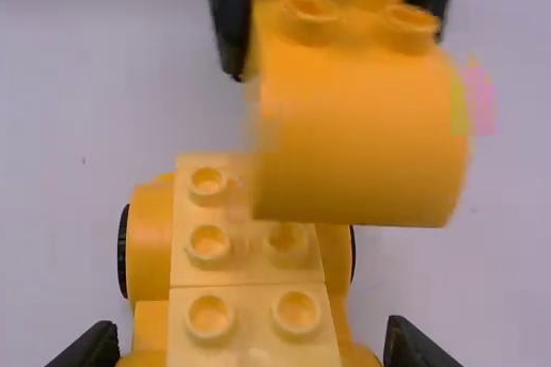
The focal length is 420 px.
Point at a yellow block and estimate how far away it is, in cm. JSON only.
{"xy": [358, 146], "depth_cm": 6.1}
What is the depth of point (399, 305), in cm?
13.0
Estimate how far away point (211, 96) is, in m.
0.186
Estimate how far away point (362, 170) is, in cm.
6.2
